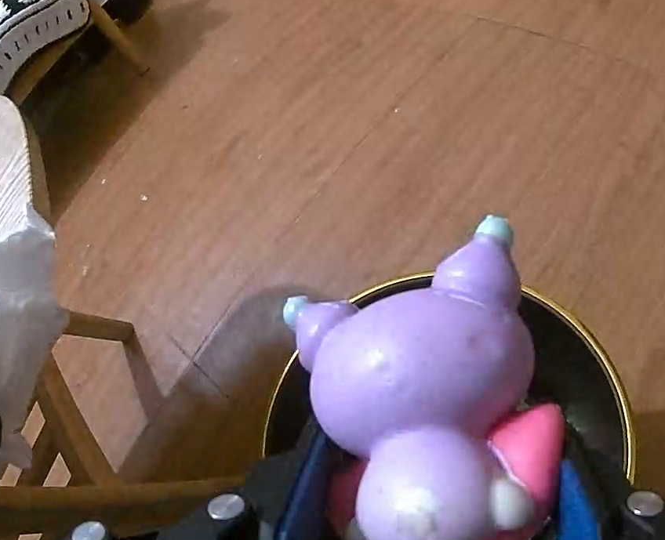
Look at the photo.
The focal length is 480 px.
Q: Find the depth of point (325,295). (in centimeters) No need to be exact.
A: 66 cm
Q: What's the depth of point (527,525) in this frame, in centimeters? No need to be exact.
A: 8 cm
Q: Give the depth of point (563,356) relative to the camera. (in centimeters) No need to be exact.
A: 29 cm
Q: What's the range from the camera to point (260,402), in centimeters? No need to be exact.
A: 63 cm
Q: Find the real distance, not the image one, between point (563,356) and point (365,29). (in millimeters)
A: 851 mm
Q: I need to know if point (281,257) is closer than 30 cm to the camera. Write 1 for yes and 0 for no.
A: 0
